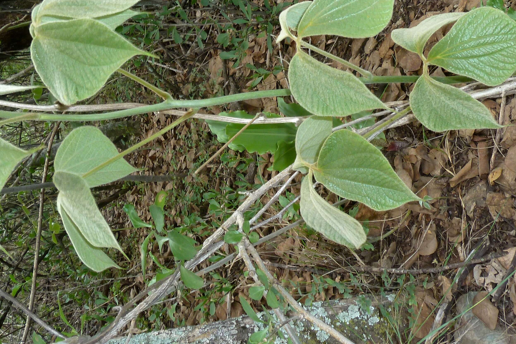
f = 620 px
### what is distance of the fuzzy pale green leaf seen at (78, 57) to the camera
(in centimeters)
Around 51.8 cm

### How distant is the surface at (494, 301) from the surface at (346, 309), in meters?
Around 0.321 m

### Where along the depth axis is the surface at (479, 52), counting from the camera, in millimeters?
Around 635 mm

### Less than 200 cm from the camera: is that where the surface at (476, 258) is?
Yep

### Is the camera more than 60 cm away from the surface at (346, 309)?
Yep

